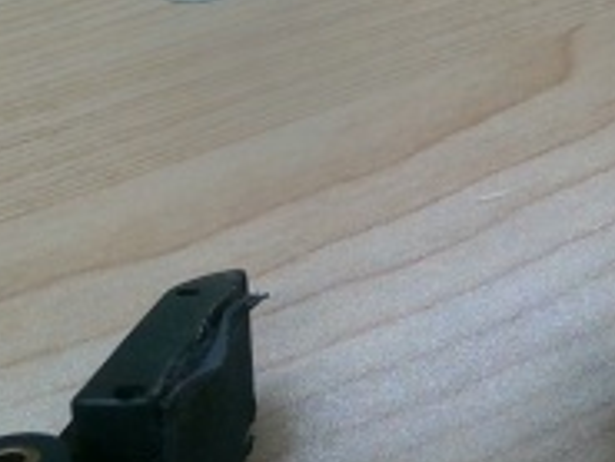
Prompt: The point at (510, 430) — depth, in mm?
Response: 101 mm.

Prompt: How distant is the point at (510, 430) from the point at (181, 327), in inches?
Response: 2.0 in.

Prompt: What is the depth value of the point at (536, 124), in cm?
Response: 13.8 cm.

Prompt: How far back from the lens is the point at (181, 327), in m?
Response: 0.080 m.

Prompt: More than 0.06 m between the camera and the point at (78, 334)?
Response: Yes.

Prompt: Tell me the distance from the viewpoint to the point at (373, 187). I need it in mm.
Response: 132 mm.

